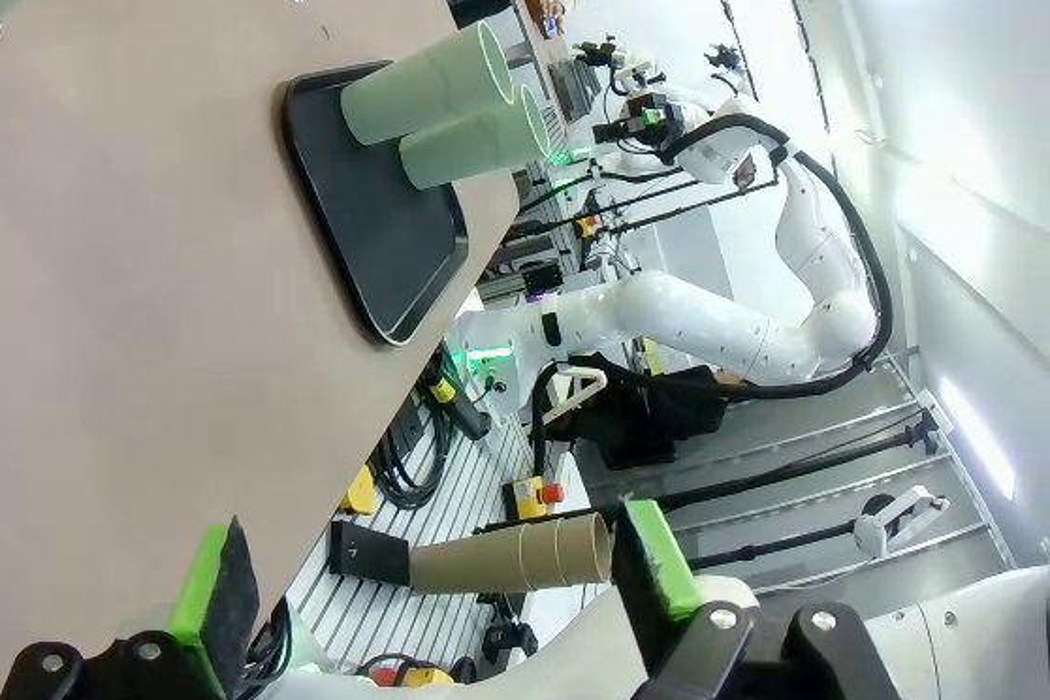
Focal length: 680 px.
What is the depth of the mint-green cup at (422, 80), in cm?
66.1
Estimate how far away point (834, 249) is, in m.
1.01
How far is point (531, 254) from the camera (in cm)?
290.2
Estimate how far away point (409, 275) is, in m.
0.70
